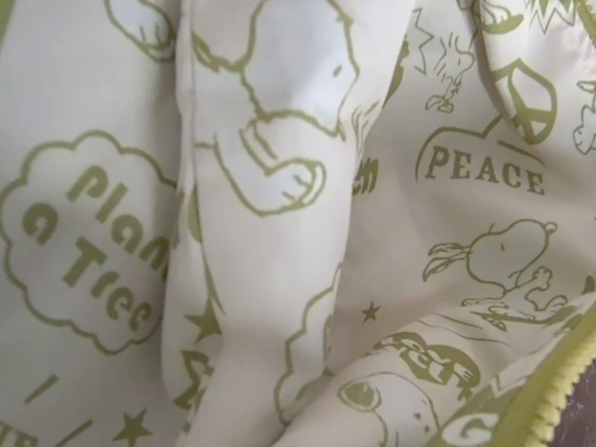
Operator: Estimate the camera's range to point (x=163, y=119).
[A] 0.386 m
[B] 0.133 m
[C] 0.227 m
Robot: B
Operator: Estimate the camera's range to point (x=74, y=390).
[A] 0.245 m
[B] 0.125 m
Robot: B
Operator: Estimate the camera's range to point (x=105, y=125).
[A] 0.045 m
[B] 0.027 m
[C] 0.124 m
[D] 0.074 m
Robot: C
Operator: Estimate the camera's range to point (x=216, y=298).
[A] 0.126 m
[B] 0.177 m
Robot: A
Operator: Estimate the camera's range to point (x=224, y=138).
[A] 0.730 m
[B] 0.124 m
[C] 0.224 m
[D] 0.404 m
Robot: B
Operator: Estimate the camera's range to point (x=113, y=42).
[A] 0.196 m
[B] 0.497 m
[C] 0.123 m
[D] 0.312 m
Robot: C
